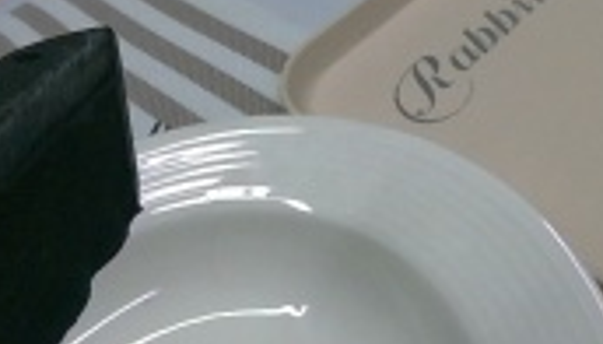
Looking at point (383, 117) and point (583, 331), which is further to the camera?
point (383, 117)

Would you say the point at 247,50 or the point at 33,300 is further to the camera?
the point at 247,50

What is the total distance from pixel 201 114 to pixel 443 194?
13.5cm

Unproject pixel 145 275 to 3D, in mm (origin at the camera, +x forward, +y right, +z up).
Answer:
(231, -43, -29)

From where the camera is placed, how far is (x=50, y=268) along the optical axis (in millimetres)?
81

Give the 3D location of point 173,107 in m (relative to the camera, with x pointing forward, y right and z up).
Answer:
(0.316, -0.050, 0.027)

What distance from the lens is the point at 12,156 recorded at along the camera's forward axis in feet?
0.249

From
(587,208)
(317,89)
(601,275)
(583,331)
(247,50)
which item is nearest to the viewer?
(583,331)

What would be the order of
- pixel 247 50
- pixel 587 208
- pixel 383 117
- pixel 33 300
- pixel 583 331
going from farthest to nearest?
pixel 247 50 > pixel 383 117 > pixel 587 208 > pixel 583 331 > pixel 33 300

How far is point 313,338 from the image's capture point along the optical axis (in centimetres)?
21.2

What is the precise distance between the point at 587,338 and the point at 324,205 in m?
0.082

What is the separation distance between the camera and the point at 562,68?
261mm

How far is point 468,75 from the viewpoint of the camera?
0.274 m

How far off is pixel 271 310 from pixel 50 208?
0.475 ft

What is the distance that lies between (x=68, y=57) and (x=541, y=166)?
0.586 feet

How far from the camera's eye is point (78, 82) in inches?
3.39

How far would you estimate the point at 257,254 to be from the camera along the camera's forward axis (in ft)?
0.734

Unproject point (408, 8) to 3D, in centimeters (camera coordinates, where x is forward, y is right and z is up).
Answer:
(31.3, 4.5, 6.9)

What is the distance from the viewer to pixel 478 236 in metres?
0.186

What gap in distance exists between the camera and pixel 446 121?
10.25 inches

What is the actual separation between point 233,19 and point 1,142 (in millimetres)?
284

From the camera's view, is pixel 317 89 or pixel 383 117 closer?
pixel 383 117

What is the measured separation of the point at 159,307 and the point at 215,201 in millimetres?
33
